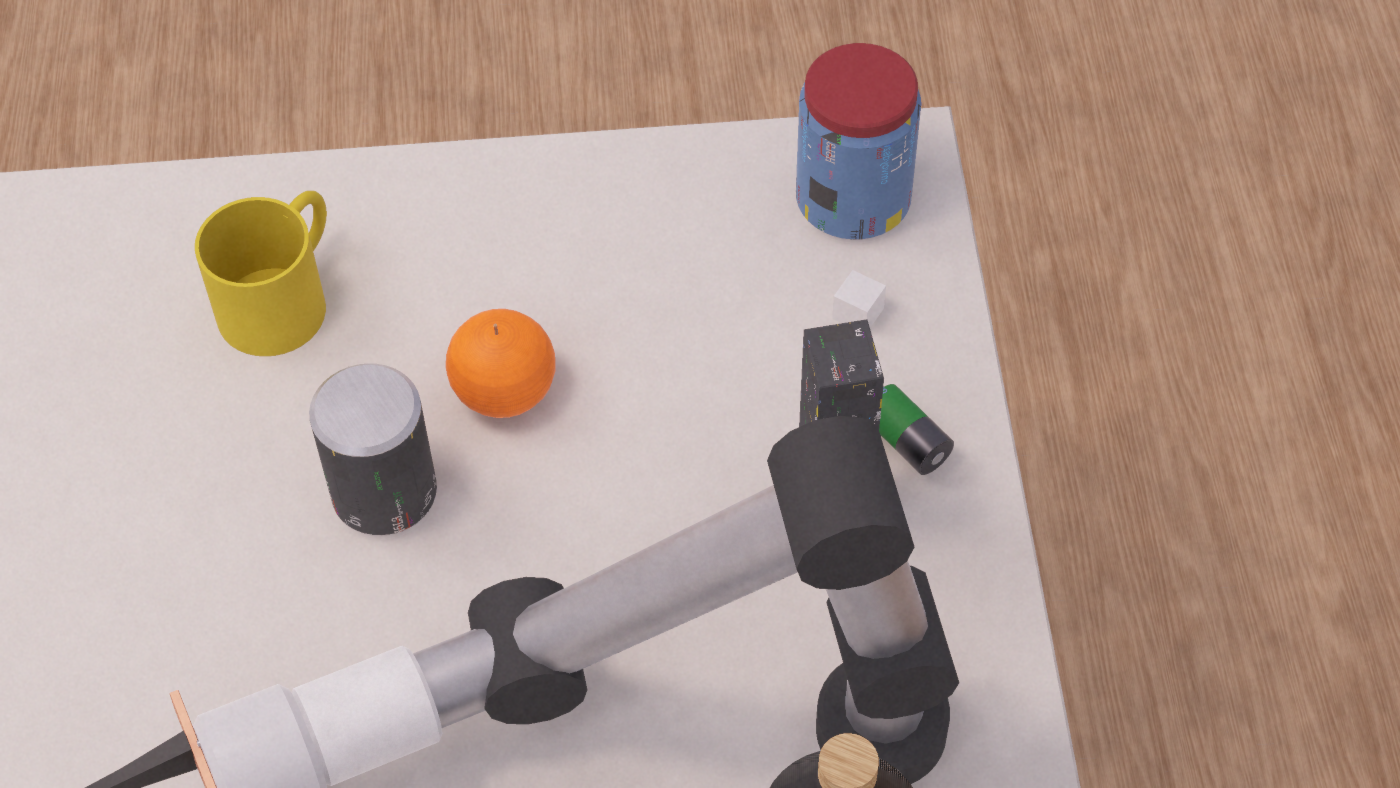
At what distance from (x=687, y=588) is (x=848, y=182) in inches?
18.10

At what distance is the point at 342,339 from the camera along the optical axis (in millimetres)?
1693

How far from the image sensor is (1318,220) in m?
2.705

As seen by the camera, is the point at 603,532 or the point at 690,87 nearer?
the point at 603,532

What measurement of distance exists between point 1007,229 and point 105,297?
127.6 centimetres

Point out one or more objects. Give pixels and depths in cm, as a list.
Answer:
- jar [857,141]: 164.5 cm
- block [858,299]: 167.4 cm

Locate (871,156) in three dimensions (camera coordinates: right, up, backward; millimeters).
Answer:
(123, 170, -1654)

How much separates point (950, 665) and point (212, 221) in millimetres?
636

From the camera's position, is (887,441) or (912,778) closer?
(912,778)

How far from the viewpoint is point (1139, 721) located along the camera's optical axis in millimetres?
2344

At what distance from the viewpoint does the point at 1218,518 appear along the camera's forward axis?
247.8cm

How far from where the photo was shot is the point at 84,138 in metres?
2.795

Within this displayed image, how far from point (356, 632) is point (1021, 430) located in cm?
115.5

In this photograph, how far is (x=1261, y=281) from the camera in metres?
2.656

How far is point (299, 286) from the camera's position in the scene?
5.390 ft

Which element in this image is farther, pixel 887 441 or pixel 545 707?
pixel 887 441

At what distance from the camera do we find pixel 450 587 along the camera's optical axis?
62.01 inches

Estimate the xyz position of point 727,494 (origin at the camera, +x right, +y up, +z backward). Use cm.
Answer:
(1.9, -7.0, -161.5)
